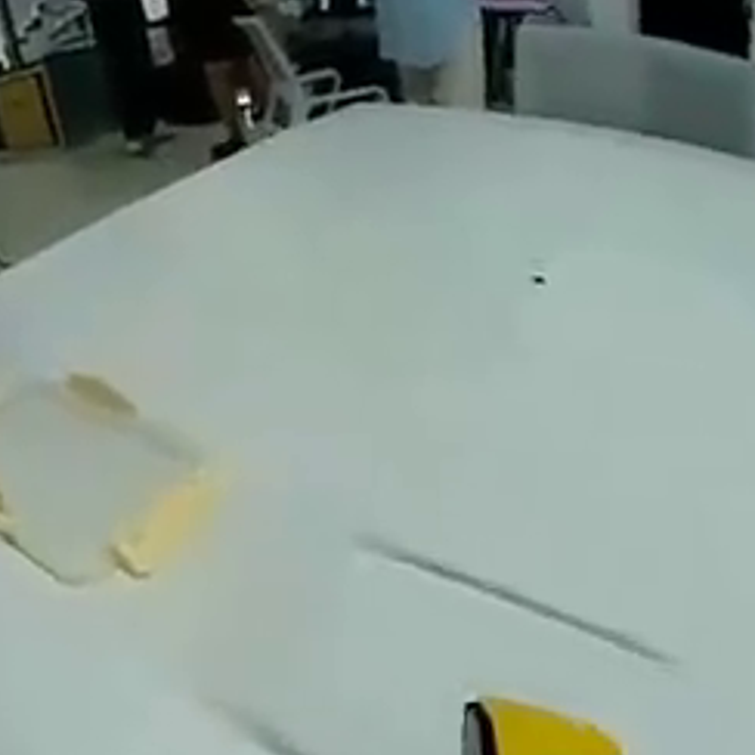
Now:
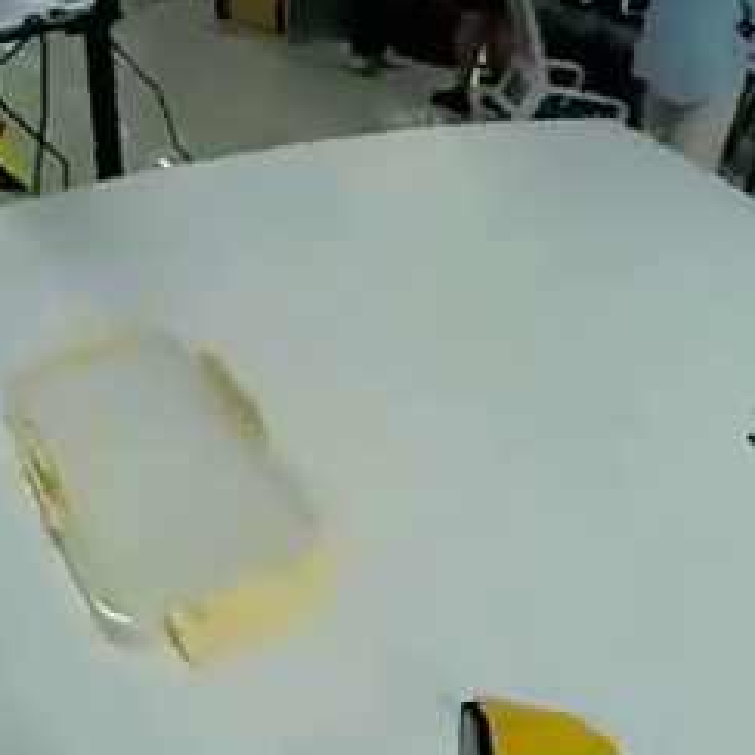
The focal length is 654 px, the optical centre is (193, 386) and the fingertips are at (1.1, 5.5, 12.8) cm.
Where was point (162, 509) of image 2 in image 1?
[81, 489]
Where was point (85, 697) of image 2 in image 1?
[69, 631]
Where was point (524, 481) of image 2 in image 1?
[354, 378]
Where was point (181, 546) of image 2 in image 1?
[103, 507]
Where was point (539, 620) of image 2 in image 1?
[400, 463]
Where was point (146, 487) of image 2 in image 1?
[64, 480]
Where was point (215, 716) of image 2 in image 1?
[172, 602]
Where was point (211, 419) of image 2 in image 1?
[92, 420]
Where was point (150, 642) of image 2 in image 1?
[102, 576]
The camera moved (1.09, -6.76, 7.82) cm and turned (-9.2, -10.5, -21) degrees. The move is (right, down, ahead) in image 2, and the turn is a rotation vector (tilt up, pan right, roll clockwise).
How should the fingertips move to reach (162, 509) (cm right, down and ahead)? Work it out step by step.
In image 1: (81, 489)
Lens distortion: small
Corrected for the turn = (81, 489) rotated by (9.2, 10.5, 21) degrees = (190, 360)
Shift in y = 360 - 509 = -149 px
Pixels from centre = 360 - 386 = -26 px
Depth = (focal length * move down - pixels from centre * move ahead) / shift = (654 * (-6.76) - (-26) * 7.82) / (-149) = (-4421.04 - (-203.32)) / (-149) = -4217.72 / (-149) = 28.3 cm
Right of the camera = (x - centre x) * depth / focal length = (162 - 193) * 28.3 / 654 = -1.3 cm
Down from the camera = (y - centre y) * depth / focal length = (509 - 386) * 28.3 / 654 = 5.3 cm
Offset = (right, down, depth) - fingertips = (-1.3, 5.3, 28.3) - (1.1, 5.5, 12.8) = (-2.4, -0.2, 15.5) cm
If I closed now, would that point be between the fingertips? no
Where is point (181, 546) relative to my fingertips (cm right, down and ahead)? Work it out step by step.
In image 1: (103, 507)
Lens distortion: small
Corrected for the turn = (103, 507) rotated by (9.2, 10.5, 21) degrees = (204, 384)
Shift in y = 384 - 546 = -162 px
Pixels from centre = 384 - 386 = -2 px
Depth = (focal length * move down - pixels from centre * move ahead) / shift = (654 * (-6.76) - (-2) * 7.82) / (-162) = (-4421.04 - (-15.64)) / (-162) = -4405.4 / (-162) = 27.2 cm
Right of the camera = (x - centre x) * depth / focal length = (181 - 193) * 27.2 / 654 = -0.5 cm
Down from the camera = (y - centre y) * depth / focal length = (546 - 386) * 27.2 / 654 = 6.7 cm
Offset = (right, down, depth) - fingertips = (-0.5, 6.7, 27.2) - (1.1, 5.5, 12.8) = (-1.6, 1.2, 14.4) cm
If I closed now, would that point be between the fingertips? no
